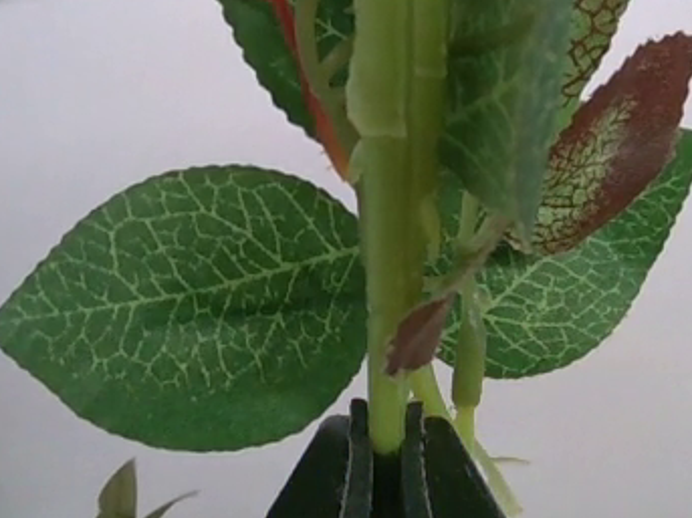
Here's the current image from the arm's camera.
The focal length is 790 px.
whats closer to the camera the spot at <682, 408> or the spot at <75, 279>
the spot at <75, 279>
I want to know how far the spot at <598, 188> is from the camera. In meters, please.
0.09 meters
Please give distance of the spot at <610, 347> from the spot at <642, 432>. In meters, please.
0.07 meters
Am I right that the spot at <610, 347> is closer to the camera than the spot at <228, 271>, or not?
no
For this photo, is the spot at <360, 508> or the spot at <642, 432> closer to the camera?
the spot at <360, 508>
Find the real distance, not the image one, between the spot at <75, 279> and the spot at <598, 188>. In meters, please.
0.07 meters
